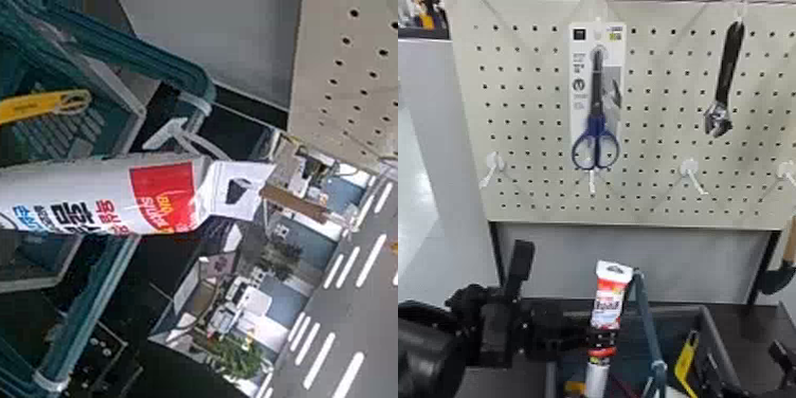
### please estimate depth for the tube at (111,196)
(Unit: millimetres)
98 mm.

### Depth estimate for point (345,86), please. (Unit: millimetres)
340 mm.

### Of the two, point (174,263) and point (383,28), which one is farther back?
Point (174,263).

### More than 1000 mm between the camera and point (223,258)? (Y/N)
Y.

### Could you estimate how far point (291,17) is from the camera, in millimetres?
336 mm.

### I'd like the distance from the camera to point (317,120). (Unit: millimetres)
424 mm.

